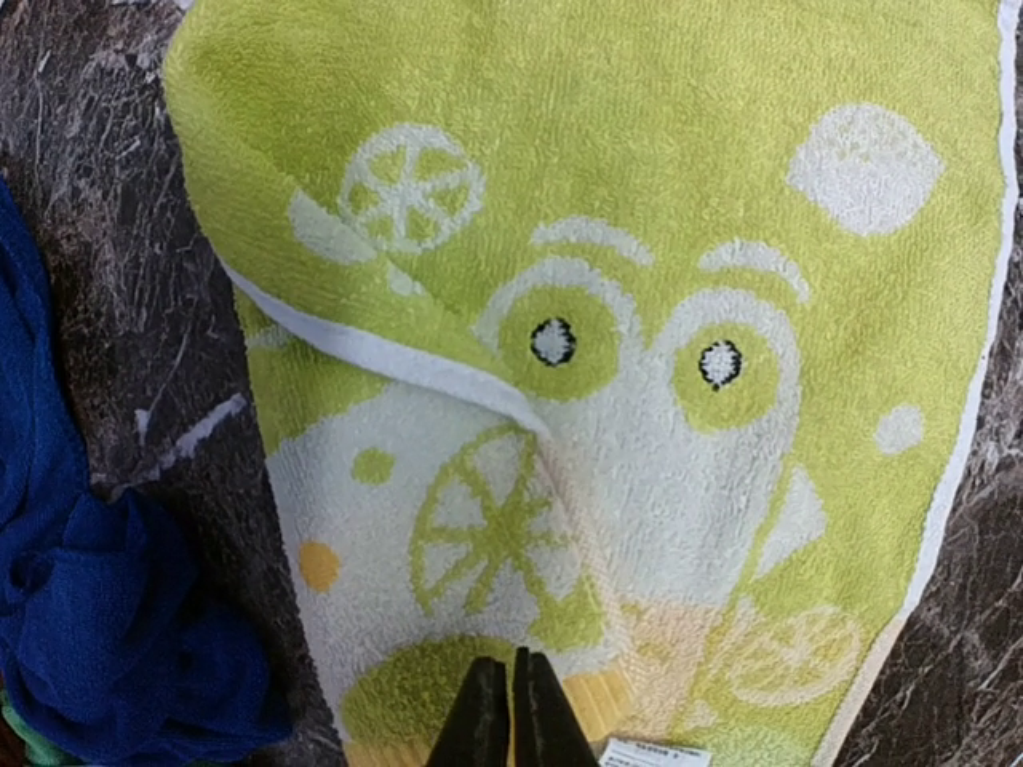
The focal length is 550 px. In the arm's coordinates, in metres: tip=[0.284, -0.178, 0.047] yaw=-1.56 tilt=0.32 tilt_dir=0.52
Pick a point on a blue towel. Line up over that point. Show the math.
Blue towel: pixel (130, 670)
Spot straight below the gripper: (527, 609)
Error right in the image ≈ -0.108 m
Error up in the image ≈ -0.027 m
Image right, in the arm's axes = (cos(yaw), sin(yaw)) = (cos(-1.56), sin(-1.56)) = (0.011, -1.000)
Image up, in the arm's axes = (-sin(yaw), cos(yaw)) = (1.000, 0.011)
Move = error right × image right + error up × image up = -0.108 × (0.011, -1.000) + (-0.027) × (1.000, 0.011) = (-0.028, 0.108) m
Target = tip + move = (0.284, -0.178) + (-0.028, 0.108) = (0.256, -0.070) m
Length of the move = √((-0.028)² + 0.108²) = 0.112 m
Lined up before moving (within 0.02 m)? 0.112 ≥ 0.02, so no
